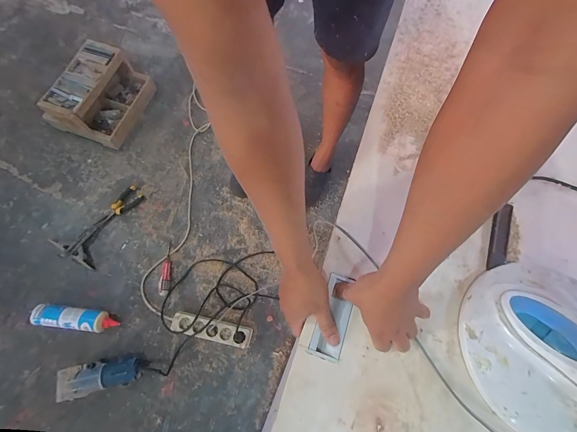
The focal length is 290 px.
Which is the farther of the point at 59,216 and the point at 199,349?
the point at 59,216

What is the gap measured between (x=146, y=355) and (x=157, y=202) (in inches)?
21.53

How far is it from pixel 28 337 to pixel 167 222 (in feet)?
1.917

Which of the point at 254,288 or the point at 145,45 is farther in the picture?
the point at 145,45

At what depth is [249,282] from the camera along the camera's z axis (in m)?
1.026

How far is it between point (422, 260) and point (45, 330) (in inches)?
48.58

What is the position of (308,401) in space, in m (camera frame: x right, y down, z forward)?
(0.029, 0.272, 0.419)

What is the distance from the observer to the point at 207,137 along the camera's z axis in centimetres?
122.2

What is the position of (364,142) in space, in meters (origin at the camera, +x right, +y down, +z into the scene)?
(0.152, -0.147, 0.570)

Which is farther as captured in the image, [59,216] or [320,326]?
[59,216]

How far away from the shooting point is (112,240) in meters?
1.073

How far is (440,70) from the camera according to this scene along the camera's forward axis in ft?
2.084

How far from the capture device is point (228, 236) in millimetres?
1084

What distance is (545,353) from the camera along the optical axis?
0.401 m

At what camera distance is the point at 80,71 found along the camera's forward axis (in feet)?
3.642

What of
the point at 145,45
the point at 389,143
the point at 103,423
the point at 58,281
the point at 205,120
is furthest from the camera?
the point at 145,45

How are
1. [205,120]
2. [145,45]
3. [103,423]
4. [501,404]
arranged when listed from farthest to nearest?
[145,45] → [205,120] → [103,423] → [501,404]

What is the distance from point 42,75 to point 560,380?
204.8cm

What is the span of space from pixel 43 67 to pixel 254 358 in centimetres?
167.4

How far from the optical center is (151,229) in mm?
1086

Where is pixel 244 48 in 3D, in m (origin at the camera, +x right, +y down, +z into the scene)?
(-0.037, -0.143, 0.243)

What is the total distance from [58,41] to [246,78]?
1752 mm

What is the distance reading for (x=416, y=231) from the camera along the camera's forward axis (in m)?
0.286
